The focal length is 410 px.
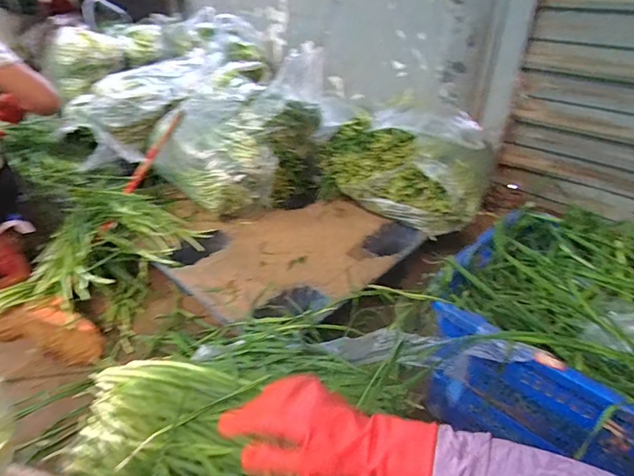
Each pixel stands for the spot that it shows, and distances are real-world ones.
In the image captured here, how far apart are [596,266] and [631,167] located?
2.590ft

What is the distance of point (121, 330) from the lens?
1102mm

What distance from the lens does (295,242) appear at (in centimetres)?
121.9

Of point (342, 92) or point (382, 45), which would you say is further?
point (342, 92)

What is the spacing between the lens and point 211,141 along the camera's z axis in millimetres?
1305

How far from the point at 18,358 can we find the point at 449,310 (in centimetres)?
106.1

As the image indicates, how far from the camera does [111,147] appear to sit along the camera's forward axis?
1.393 meters

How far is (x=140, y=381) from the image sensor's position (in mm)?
743

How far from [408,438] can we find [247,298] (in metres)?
0.725

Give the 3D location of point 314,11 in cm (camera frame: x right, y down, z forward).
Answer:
(-1.0, -97.2, 174.5)

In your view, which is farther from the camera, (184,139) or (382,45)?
(382,45)

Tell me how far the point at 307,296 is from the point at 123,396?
47.3 cm

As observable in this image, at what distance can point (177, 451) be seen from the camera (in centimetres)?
66.2

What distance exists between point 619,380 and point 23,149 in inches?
70.89

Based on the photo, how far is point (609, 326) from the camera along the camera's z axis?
61.8cm

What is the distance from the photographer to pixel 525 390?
0.667 metres

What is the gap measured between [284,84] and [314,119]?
0.156 metres

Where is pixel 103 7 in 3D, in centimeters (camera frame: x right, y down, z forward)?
(-108.7, -117.1, 206.5)

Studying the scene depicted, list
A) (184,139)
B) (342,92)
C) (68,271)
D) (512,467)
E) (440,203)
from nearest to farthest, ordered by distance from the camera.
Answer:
(512,467)
(68,271)
(440,203)
(184,139)
(342,92)

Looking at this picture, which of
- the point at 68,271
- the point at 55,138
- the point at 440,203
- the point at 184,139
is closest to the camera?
the point at 68,271

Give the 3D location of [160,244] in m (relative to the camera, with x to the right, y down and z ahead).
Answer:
(-0.461, 0.020, 1.199)

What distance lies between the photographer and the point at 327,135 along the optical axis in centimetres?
140.0

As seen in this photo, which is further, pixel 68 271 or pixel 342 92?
pixel 342 92
